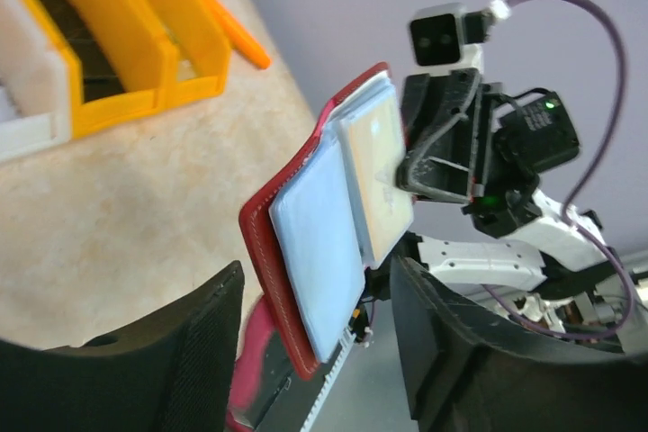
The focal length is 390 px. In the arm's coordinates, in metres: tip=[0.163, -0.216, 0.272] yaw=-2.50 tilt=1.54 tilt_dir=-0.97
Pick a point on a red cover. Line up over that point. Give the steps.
Red cover: at (265, 252)
Where the gripper would land: (284, 282)
Gap right in the image: about -0.015 m
Gap up in the image: about 0.006 m
Image right, in the arm's axes = (cos(yaw), sin(yaw)) = (cos(-2.50), sin(-2.50)) = (-0.801, -0.598)
Image up, in the arm's axes = (-sin(yaw), cos(yaw)) = (0.598, -0.801)
Move = gap right * image right + gap up * image up = -0.015 * (-0.801, -0.598) + 0.006 * (0.598, -0.801) = (0.016, 0.004) m
Goal = tip + move = (0.163, -0.216) + (0.016, 0.004) = (0.179, -0.212) m
Length of the move = sqrt(0.016^2 + 0.004^2) = 0.016 m
Lined up before the move (within 0.02 m)? 0.016 < 0.02, so yes
